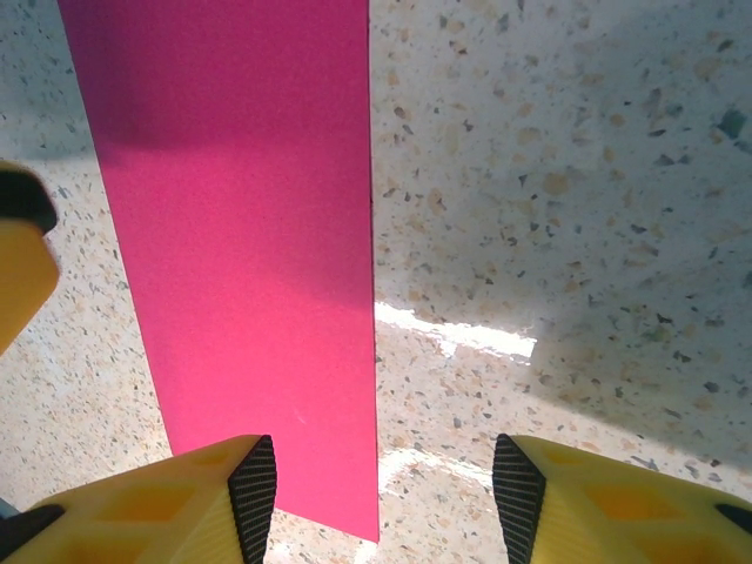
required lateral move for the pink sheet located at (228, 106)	left
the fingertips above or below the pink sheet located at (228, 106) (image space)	below
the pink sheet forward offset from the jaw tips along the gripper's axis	5.4 centimetres
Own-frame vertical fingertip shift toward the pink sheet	up
